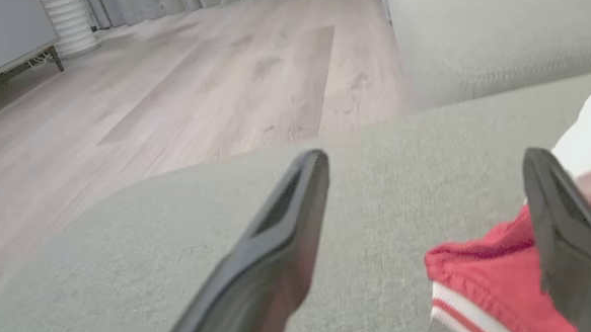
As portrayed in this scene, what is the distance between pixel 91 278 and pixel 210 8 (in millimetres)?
3552

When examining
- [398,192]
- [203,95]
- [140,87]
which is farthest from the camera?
[140,87]

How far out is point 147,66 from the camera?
257.1cm

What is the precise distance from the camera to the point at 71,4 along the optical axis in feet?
10.245

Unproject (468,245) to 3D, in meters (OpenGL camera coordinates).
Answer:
(0.067, -0.032, -0.188)

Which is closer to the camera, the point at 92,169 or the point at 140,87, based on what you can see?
the point at 92,169

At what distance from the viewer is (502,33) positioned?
591mm

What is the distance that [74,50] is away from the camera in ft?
10.528

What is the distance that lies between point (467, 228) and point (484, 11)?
1.766 ft

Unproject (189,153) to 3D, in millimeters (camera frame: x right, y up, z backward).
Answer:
(-283, 38, -1488)

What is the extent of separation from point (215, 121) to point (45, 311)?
1.325 m

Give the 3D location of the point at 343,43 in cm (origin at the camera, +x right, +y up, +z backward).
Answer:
(19.4, 51.4, -206.1)

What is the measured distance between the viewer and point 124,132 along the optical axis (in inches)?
70.81

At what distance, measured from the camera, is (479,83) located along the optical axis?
1.829ft

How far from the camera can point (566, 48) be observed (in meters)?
0.530

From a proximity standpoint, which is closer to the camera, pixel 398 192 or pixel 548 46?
pixel 398 192

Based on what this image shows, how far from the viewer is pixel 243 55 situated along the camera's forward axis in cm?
229.3

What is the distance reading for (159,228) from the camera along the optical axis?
38.5 centimetres

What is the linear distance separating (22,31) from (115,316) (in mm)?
2732

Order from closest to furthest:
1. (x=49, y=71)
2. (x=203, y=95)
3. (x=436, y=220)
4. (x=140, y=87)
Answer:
(x=436, y=220), (x=203, y=95), (x=140, y=87), (x=49, y=71)

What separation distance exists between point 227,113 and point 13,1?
1.576 metres

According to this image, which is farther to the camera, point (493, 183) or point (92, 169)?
point (92, 169)

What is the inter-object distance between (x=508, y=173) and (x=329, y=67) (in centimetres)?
157.9
